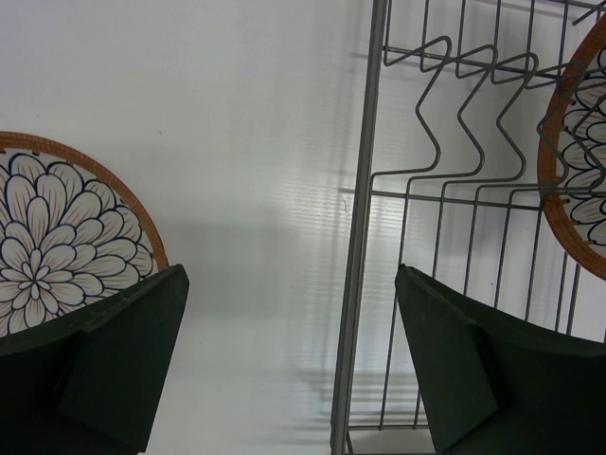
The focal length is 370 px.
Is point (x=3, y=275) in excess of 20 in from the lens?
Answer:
No
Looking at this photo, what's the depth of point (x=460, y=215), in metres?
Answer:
0.320 m
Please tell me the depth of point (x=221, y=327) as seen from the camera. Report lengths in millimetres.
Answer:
295 mm
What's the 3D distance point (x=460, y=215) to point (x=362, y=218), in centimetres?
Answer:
9.0 cm
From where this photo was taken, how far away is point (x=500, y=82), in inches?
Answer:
12.4 in
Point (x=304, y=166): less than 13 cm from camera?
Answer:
No
